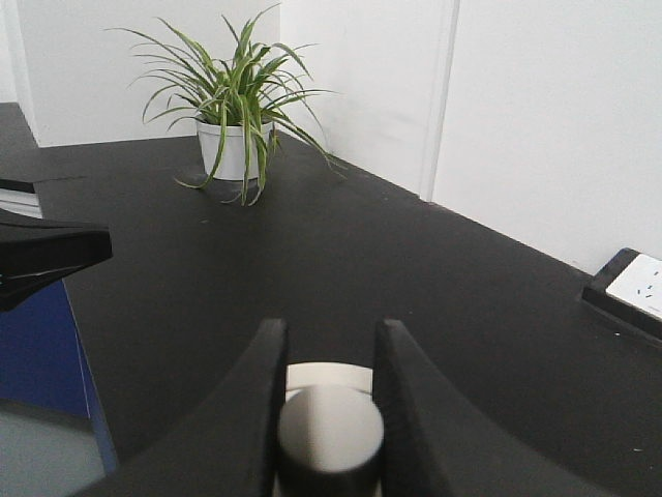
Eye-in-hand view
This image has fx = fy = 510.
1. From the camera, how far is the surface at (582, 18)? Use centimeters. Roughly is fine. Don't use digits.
Seventy-nine centimetres.
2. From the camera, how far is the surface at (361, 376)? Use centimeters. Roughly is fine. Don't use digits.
Nineteen centimetres.
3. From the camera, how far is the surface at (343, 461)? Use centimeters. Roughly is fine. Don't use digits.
Nine centimetres.
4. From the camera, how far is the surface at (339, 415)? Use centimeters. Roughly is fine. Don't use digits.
Nine centimetres.
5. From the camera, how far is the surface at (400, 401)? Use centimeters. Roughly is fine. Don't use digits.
Nine centimetres.
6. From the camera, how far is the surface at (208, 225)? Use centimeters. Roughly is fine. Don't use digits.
Ninety-four centimetres.
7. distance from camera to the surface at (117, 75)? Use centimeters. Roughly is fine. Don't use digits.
One hundred thirty-six centimetres.
